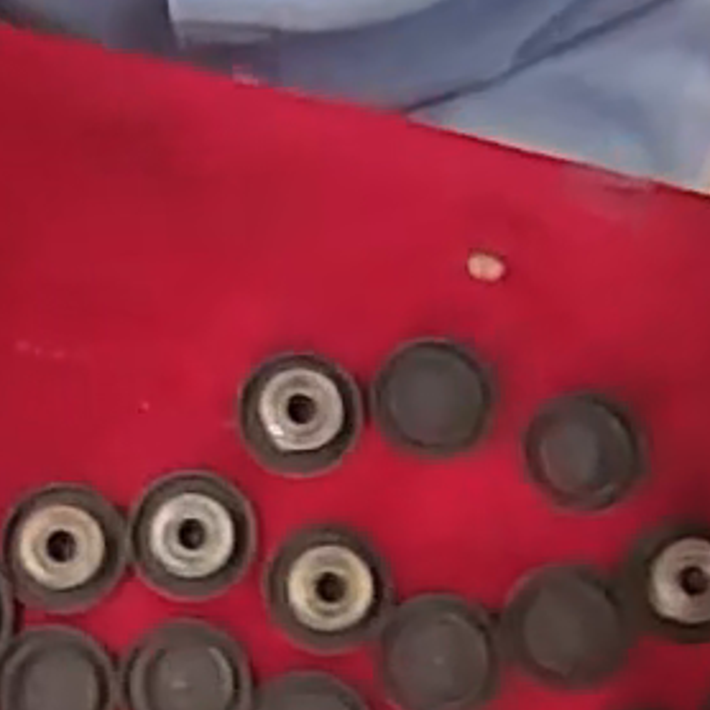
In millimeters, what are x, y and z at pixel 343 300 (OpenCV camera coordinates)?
(-3, -15, 425)

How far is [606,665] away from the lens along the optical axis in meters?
0.425

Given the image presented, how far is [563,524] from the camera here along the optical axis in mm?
421

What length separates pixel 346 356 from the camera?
16.60 inches

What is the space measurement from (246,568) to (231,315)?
68 mm

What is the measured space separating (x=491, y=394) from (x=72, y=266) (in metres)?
0.119

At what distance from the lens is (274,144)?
0.432 m

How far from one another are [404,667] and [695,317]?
0.416ft

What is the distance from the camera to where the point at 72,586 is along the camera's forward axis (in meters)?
0.400

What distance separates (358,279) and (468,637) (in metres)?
0.099

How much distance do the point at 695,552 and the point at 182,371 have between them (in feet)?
0.463

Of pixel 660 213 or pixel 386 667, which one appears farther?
pixel 660 213

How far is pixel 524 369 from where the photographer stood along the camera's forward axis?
0.434 metres

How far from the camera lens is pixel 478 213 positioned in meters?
0.441

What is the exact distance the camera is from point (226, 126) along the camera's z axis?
0.432 meters

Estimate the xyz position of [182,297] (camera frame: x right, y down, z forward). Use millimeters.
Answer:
(-47, -16, 423)

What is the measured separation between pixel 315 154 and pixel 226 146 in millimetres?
25

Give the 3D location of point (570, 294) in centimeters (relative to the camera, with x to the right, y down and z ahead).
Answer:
(5.9, -1.7, 44.1)

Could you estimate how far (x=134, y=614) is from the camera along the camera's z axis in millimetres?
403
